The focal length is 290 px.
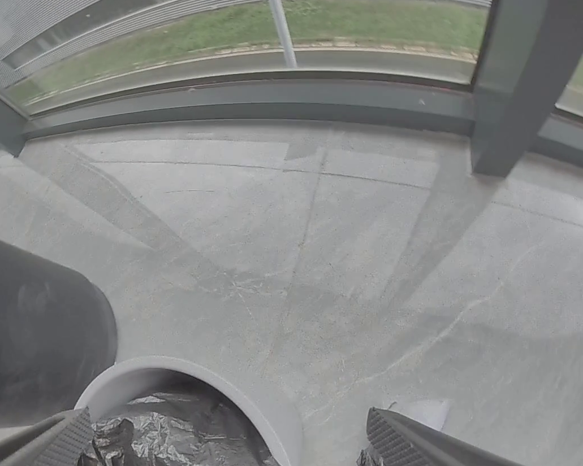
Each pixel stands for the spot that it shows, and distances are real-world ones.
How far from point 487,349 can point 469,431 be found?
114mm

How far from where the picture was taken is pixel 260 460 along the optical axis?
0.529 ft

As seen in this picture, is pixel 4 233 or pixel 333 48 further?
pixel 4 233

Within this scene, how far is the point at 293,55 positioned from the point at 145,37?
0.989ft

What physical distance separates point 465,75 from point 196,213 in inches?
21.07

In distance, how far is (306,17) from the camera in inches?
17.00

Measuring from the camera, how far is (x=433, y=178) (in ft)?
1.53

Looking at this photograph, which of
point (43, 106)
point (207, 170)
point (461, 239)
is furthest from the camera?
point (43, 106)

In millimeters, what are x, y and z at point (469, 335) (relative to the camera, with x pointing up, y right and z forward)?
(-134, 254, 375)

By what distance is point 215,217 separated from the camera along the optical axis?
1.690ft

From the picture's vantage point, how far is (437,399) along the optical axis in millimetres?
351

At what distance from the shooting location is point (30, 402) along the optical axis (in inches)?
10.24

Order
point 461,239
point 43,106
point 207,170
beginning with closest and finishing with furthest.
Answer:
point 461,239 → point 207,170 → point 43,106

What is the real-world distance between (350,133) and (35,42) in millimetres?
759

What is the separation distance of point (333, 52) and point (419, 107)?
0.17 meters

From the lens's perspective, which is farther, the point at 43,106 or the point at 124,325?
the point at 43,106

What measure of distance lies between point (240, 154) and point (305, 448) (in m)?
0.52

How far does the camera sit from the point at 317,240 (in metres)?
0.46

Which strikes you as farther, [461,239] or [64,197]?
[64,197]

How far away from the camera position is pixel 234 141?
575 millimetres

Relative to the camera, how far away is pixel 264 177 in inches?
20.74

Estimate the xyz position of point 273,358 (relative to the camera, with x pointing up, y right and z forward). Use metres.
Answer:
(-0.185, -0.021, 0.408)

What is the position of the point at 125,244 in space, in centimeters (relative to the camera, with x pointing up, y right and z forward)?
(-1.7, -33.4, 53.1)
